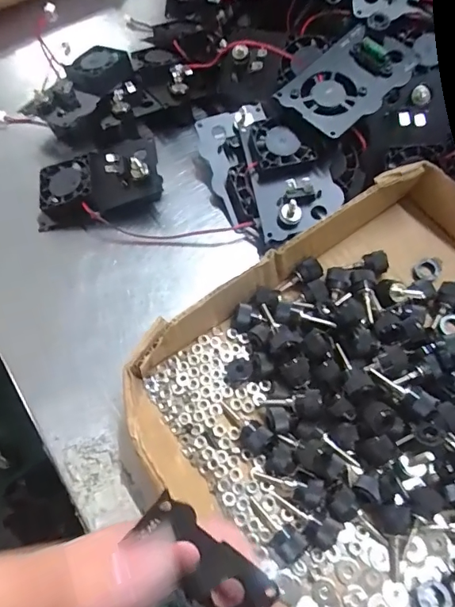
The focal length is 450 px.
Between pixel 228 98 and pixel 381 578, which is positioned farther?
pixel 228 98

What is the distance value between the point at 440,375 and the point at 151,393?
0.161 meters

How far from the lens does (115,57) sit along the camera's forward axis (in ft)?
1.138

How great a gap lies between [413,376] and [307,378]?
0.060 meters

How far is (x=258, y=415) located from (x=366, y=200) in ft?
0.478

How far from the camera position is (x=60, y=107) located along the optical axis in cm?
33.7

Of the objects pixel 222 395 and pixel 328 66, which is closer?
pixel 222 395

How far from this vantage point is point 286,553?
21.5cm

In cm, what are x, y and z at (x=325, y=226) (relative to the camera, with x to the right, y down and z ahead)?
(5.9, -4.7, 27.5)

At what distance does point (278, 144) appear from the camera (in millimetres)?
305

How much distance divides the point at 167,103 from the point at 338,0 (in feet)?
0.449

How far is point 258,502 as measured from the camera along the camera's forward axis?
0.773 feet

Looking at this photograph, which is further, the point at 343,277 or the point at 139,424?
the point at 343,277

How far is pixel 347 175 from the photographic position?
1.024 ft

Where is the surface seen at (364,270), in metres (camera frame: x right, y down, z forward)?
(0.083, -0.020, 0.277)

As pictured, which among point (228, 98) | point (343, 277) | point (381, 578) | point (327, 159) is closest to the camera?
point (381, 578)

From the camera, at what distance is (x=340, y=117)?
0.953 ft

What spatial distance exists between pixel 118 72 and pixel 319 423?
0.288 m

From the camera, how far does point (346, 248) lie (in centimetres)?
30.1

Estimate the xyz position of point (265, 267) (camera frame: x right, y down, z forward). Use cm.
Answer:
(2.2, -2.2, 27.1)

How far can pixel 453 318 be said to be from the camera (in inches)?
10.81

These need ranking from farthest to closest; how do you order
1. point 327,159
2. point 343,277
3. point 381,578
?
point 327,159
point 343,277
point 381,578

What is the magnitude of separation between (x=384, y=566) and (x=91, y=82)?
1.190 ft
